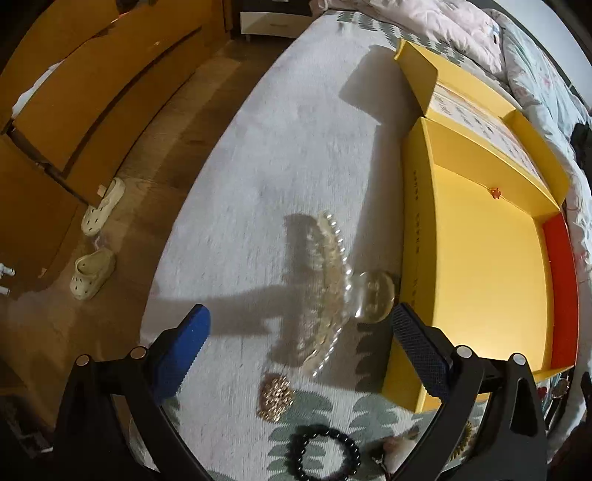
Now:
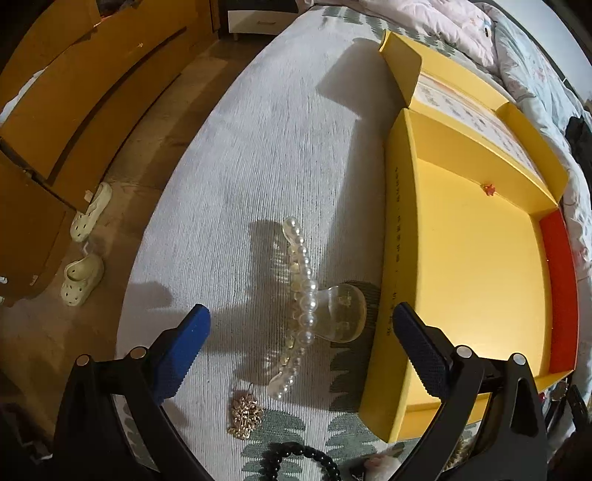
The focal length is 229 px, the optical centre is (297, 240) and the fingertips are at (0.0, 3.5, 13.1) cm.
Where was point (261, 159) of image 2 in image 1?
[292, 157]
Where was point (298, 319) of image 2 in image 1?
[335, 300]
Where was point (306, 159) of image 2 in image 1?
[335, 159]
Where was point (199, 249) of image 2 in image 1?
[234, 238]
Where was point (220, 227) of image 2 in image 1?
[255, 218]
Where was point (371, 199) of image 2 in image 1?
[393, 198]
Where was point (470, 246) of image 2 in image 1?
[479, 245]
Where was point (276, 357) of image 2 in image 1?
[310, 339]
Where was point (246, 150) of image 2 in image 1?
[277, 147]
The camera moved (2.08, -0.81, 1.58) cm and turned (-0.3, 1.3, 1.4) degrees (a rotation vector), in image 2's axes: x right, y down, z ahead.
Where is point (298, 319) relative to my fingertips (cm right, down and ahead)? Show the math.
Same point in image 1: (335, 300)
Lens distortion: small
Without the rotation = (335, 300) rotated by (0.3, -1.3, -1.4) degrees = (331, 298)
Disparity in x = 331 - 298 = 33 px
Pixels from centre = 331 - 297 = 34 px
Depth = (focal length * move right - pixels from centre * move ahead) / disparity = (229 * 2.08 - 34 * 1.58) / 33 = (476.32 - 53.72) / 33 = 422.6 / 33 = 12.8 cm
Right of the camera ≈ 0.1 cm
Down from the camera ≈ 4.6 cm
Offset = (right, down, depth) - fingertips = (0.1, 4.6, 12.8) - (0.0, 3.5, 13.1) = (0.1, 1.1, -0.3) cm
Would the fingertips close on that exact spot? maybe
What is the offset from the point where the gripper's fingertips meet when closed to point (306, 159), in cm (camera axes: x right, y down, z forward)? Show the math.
Same point in image 1: (335, 159)
Lens distortion: small
Without the rotation = (335, 159) rotated by (0.3, -1.3, -1.4) degrees = (328, 157)
Disparity in x = 328 - 306 = 22 px
Pixels from centre = 328 - 297 = 31 px
Depth = (focal length * move right - pixels from centre * move ahead) / disparity = (229 * 2.08 - 31 * 1.58) / 22 = (476.32 - 48.98) / 22 = 427.34 / 22 = 19.4 cm
Right of the camera ≈ 0.8 cm
Down from the camera ≈ -7.2 cm
Offset = (right, down, depth) - fingertips = (0.8, -7.2, 19.4) - (0.0, 3.5, 13.1) = (0.8, -10.7, 6.3) cm
Would the fingertips close on that exact spot? no
